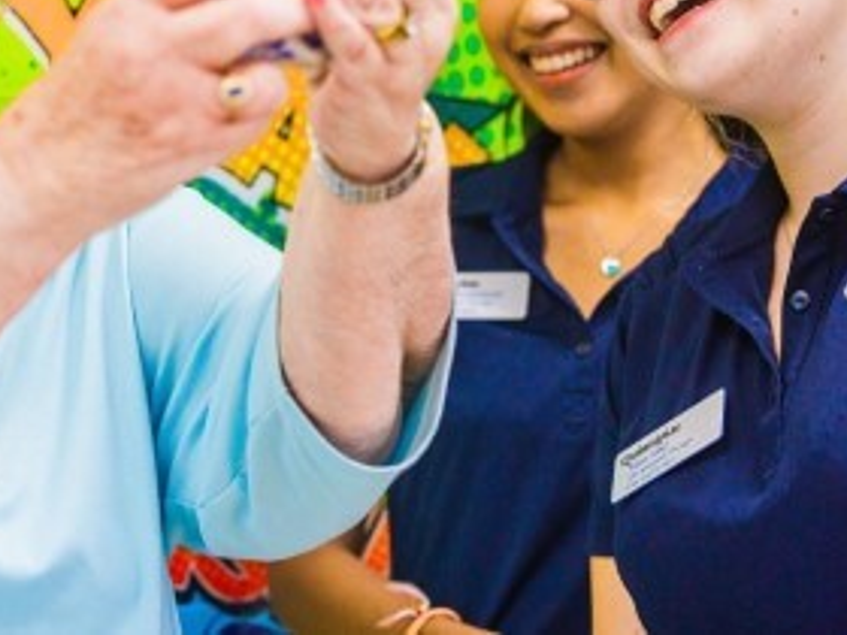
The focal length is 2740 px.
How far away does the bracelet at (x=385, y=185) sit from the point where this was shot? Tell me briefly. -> Its depth is about 1177 mm.
